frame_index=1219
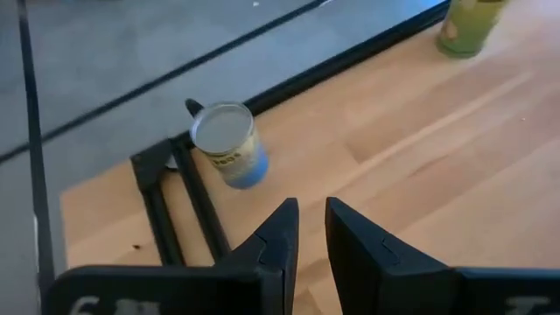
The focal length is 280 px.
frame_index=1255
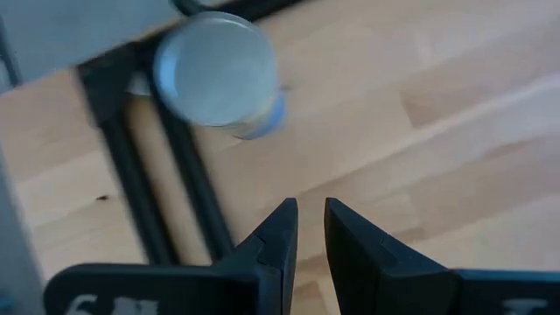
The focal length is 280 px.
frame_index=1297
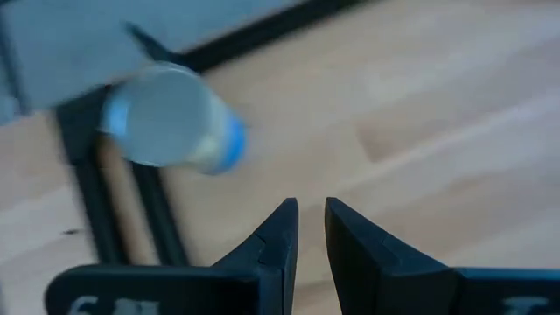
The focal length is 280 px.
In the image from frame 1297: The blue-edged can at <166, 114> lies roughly 12.2 centimeters from the fingertips.
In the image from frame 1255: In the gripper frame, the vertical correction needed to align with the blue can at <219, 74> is 4.6 centimeters up.
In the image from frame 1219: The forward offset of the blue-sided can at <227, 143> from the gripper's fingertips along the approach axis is 18.3 centimeters.
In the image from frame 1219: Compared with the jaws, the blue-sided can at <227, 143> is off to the left.
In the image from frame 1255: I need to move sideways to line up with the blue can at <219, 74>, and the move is 4.8 centimeters left.
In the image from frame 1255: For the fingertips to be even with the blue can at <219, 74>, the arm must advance 8.1 centimeters.
